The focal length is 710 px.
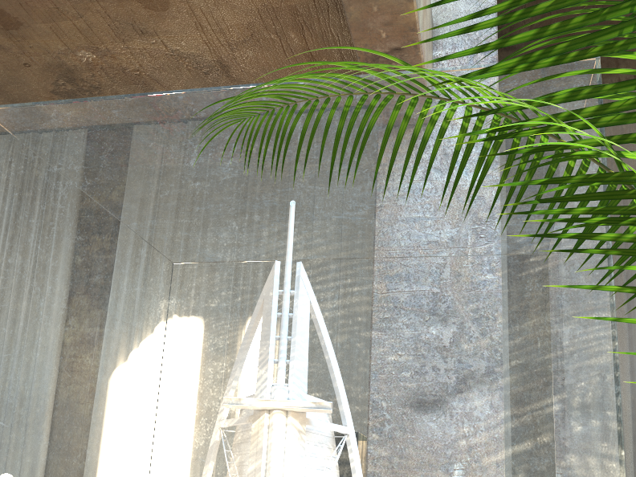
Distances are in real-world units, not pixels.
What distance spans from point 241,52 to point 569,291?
4785cm

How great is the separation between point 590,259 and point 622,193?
5302cm

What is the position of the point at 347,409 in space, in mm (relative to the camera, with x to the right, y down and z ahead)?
(1529, 8894, 36108)

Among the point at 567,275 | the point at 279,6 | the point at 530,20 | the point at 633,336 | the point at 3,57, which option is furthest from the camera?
the point at 567,275

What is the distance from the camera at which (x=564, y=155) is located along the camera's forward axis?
1.32 ft

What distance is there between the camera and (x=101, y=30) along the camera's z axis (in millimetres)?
4569

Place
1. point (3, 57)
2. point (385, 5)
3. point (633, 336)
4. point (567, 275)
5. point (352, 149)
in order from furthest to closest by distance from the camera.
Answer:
point (567, 275) > point (633, 336) > point (3, 57) > point (385, 5) > point (352, 149)

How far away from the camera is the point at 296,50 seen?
4647mm

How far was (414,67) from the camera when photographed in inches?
16.6

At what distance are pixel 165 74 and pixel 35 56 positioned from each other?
0.85 metres

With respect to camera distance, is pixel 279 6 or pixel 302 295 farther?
pixel 302 295

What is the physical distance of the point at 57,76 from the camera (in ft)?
16.6

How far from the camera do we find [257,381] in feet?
119

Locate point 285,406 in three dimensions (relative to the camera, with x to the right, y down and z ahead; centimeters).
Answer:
(-170, 878, 3619)

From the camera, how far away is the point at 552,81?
57.8m

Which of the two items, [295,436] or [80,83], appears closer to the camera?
[80,83]

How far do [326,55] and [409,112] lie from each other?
169 inches

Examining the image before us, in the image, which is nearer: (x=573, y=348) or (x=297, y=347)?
(x=297, y=347)

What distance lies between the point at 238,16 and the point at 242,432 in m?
33.5

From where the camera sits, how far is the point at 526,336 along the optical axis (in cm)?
6083

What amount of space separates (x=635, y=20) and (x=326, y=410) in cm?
3720

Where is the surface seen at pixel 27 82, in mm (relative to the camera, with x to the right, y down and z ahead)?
(-2056, -1096, 5154)

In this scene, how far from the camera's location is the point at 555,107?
59.2 metres
